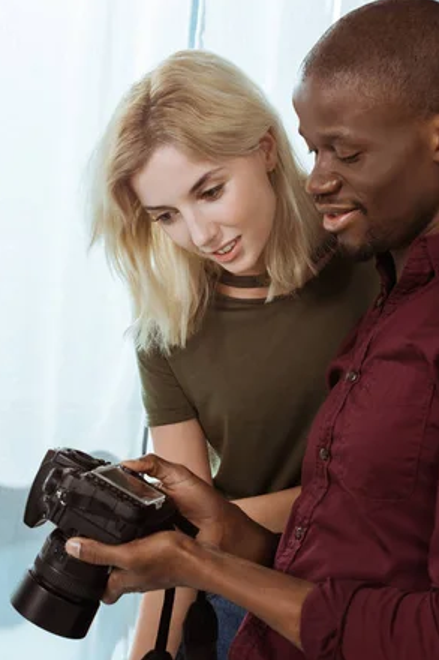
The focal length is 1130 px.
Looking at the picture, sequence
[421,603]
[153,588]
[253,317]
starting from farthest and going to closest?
1. [253,317]
2. [153,588]
3. [421,603]

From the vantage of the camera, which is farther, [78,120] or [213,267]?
[78,120]

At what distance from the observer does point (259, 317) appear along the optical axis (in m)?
1.40

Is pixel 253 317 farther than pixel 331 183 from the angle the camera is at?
Yes

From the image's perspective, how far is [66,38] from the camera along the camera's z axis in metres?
1.80

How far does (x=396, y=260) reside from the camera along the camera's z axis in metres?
1.05

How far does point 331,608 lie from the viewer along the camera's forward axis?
35.3 inches

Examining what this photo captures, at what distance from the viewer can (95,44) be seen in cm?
181

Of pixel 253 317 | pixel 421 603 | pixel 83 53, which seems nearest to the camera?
pixel 421 603

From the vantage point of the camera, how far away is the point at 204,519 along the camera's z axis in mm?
1180

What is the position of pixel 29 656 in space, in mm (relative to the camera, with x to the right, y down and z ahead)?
(-319, 546, 1917)

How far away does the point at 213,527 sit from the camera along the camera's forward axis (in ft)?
3.86

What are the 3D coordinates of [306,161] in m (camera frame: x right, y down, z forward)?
(0.15, -0.29, 1.94)

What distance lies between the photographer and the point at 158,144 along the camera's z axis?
1.34m

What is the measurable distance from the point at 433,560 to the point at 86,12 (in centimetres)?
121

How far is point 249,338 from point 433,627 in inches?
23.9

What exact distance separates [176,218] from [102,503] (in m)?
0.47

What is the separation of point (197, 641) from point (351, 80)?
64 cm

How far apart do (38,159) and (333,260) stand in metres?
0.60

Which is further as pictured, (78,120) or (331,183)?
(78,120)

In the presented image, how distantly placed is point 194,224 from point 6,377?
0.63 meters

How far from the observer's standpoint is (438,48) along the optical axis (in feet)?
3.09

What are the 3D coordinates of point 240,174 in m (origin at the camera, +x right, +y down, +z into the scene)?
(0.03, -0.19, 1.36)
